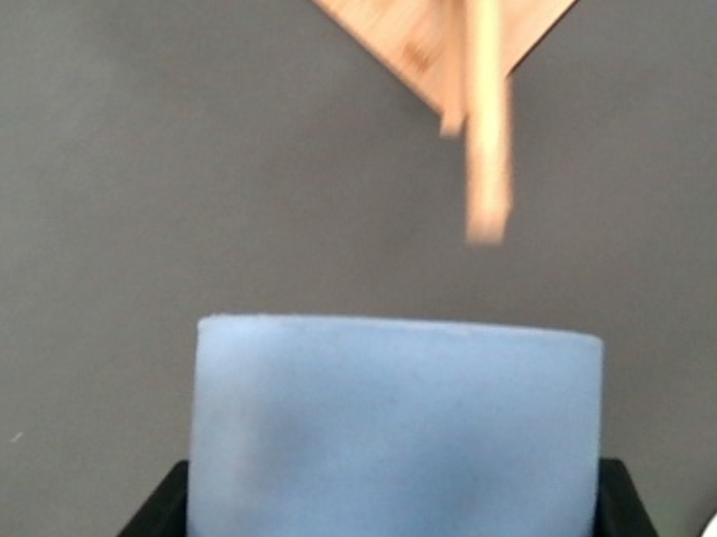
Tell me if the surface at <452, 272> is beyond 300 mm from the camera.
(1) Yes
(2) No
(1) Yes
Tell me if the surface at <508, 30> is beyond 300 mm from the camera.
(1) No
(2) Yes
(2) Yes
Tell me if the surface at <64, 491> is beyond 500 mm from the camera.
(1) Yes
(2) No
(1) Yes
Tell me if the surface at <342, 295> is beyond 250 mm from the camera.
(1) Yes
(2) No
(1) Yes
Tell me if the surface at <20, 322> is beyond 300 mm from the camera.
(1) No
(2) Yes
(2) Yes
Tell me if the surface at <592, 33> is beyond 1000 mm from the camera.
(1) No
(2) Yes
(1) No
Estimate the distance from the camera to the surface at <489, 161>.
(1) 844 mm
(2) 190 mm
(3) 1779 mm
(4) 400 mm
(2) 190 mm
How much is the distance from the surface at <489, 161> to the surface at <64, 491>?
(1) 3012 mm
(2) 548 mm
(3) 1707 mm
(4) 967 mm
(2) 548 mm
